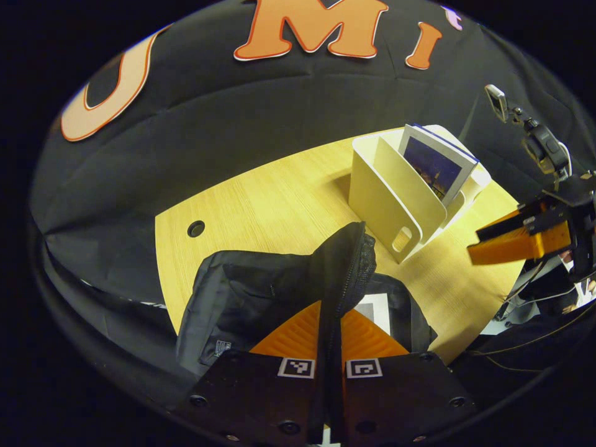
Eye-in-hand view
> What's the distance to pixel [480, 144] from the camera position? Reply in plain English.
62.3 centimetres or so.
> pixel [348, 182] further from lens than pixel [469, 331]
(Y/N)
Y.
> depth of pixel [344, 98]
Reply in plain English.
I'd say 47.9 centimetres.
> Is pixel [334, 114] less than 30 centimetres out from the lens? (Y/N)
N.
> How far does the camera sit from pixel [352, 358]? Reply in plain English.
The camera is 7.1 centimetres from pixel [352, 358].
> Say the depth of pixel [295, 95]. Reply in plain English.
The depth is 41.8 centimetres.
